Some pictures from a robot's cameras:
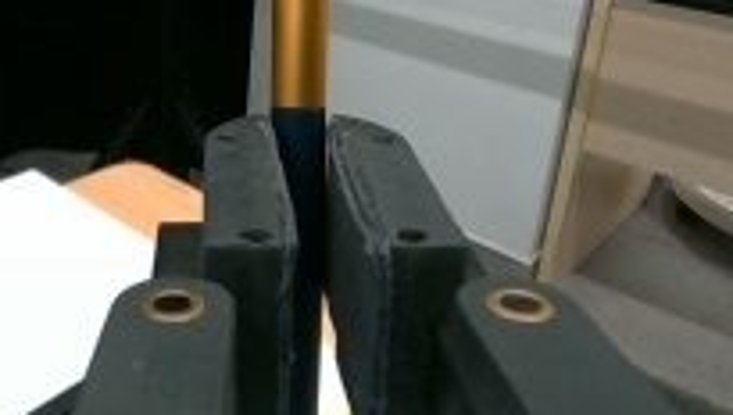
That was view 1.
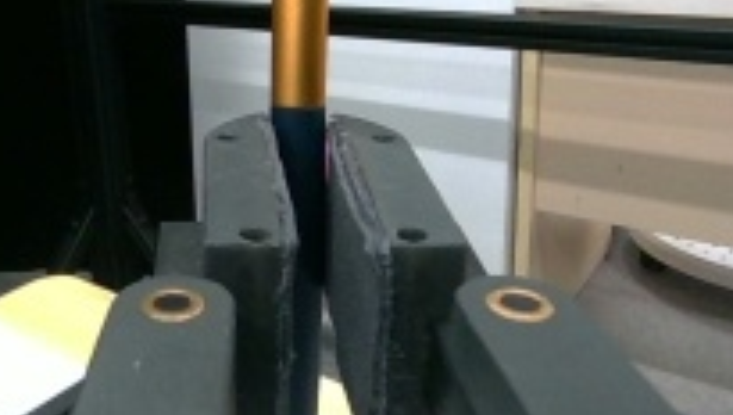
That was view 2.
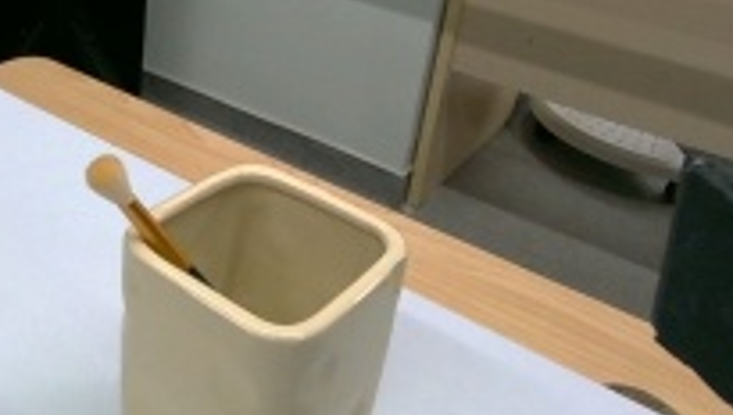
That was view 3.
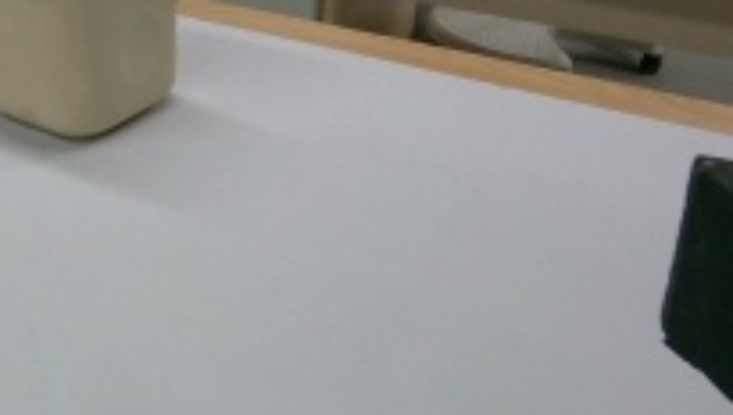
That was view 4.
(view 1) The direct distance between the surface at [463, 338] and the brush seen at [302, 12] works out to 5 centimeters.
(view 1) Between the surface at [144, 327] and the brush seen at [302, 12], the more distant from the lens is the brush seen at [302, 12].
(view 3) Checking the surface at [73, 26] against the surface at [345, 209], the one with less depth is the surface at [345, 209].
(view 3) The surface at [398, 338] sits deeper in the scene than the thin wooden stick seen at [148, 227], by 15 centimeters.
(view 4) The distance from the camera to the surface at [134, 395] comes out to 22 centimeters.
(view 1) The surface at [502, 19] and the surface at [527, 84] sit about 12 centimeters from each other.
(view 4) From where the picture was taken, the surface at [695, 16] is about 138 centimeters away.
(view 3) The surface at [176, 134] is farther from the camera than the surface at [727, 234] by 49 centimeters.
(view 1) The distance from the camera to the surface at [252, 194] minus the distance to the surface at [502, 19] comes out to -133 centimeters.
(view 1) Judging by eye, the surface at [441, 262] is 8 centimeters from the camera.
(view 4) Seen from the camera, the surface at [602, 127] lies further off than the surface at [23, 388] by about 19 centimeters.
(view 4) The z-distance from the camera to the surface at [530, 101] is 43 centimeters.
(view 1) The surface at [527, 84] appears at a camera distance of 144 centimeters.
